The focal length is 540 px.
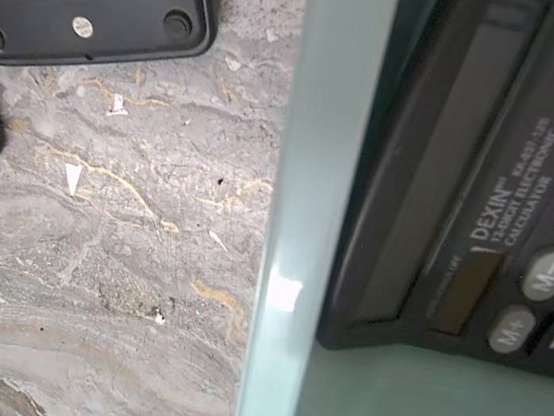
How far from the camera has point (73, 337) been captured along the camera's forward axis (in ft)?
1.06

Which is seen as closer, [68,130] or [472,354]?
[472,354]

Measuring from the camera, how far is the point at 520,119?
6.25 inches

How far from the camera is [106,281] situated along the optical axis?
0.30 meters

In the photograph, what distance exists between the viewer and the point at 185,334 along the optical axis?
309 millimetres

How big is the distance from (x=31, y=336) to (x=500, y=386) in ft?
0.87

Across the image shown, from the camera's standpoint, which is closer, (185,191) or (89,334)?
(185,191)

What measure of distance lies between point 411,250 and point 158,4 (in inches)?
4.95

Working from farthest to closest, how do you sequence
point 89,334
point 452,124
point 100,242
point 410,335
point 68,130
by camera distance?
1. point 89,334
2. point 100,242
3. point 68,130
4. point 410,335
5. point 452,124

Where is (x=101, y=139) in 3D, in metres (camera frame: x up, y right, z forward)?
(0.033, -0.090, 0.258)

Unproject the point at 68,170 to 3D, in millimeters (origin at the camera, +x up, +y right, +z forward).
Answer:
(19, -112, 268)

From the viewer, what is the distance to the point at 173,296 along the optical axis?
0.30 metres

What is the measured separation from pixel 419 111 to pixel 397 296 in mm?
60

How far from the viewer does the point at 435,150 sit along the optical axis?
160 millimetres

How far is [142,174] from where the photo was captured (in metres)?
0.26

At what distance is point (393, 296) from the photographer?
0.18m

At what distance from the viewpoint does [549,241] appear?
18.1 cm

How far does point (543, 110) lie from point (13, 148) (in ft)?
0.77

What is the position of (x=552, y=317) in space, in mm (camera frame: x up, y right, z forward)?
(-32, 83, 196)

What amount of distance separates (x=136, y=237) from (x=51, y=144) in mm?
65

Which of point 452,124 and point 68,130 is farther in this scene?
point 68,130

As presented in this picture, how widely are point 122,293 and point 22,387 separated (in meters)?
0.13

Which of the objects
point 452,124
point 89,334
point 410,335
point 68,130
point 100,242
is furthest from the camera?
point 89,334
